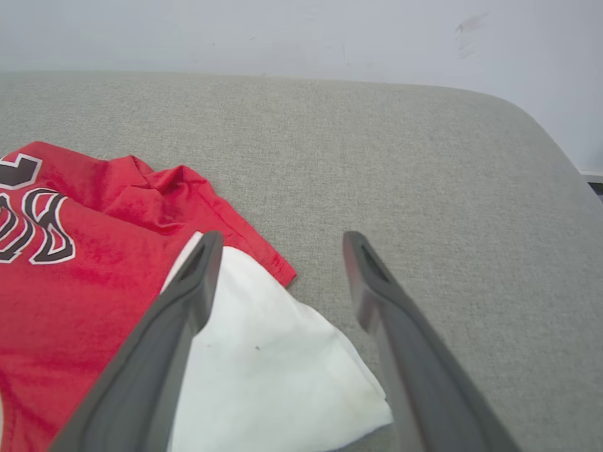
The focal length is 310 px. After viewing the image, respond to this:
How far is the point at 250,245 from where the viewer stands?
0.209m

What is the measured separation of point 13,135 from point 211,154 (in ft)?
0.670

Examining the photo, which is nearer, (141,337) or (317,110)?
(141,337)

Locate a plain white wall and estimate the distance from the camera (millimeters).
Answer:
[255,32], 527 millimeters

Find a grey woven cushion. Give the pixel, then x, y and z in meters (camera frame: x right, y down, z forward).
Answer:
(444,188), at (0.125, -0.033, 0.276)

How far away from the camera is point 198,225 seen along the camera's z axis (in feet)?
0.703

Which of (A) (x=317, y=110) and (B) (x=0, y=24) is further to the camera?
(B) (x=0, y=24)

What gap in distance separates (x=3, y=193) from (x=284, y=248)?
0.627 feet

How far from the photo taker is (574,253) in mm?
249

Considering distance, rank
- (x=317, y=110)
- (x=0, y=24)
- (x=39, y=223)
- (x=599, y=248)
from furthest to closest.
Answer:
(x=0, y=24), (x=317, y=110), (x=599, y=248), (x=39, y=223)

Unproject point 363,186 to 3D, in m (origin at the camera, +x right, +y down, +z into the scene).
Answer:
(0.053, -0.035, 0.268)

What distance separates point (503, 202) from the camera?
0.900ft

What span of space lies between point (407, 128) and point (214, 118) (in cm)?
20.6

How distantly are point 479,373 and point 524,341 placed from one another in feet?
0.135

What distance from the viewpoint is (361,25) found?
0.524 meters

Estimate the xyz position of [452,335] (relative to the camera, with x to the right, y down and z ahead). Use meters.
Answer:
(0.094, 0.069, 0.198)

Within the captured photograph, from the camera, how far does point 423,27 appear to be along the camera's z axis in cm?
52.9

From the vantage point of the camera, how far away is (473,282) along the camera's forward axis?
0.726 feet

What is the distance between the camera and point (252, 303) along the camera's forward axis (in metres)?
0.166

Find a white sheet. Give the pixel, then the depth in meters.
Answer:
[268,360], 0.159 meters
